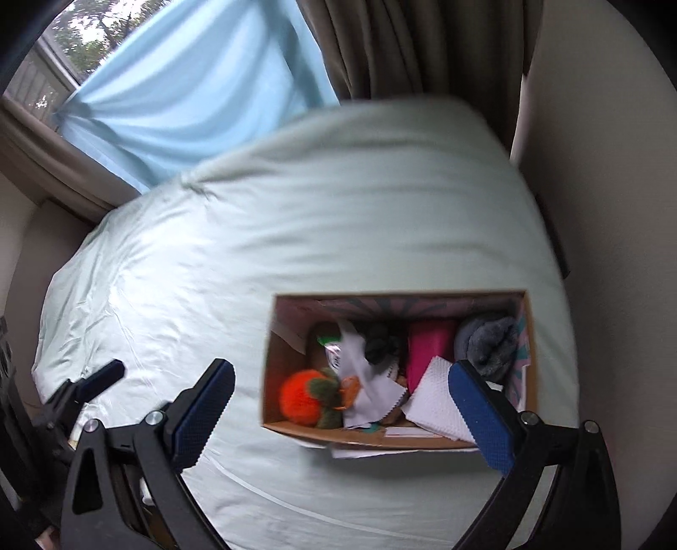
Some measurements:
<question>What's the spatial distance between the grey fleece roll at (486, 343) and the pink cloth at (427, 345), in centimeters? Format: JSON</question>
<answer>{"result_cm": 7.5}</answer>
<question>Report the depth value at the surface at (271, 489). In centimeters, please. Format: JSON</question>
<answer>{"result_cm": 32.1}</answer>
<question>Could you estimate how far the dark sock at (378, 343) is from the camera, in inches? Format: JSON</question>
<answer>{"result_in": 12.2}</answer>
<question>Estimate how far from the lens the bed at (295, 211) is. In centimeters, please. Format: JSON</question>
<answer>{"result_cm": 50.2}</answer>
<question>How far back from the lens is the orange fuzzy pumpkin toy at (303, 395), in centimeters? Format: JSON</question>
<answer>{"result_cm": 28.1}</answer>
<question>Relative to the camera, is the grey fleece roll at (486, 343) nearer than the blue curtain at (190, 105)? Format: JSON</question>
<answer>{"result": true}</answer>
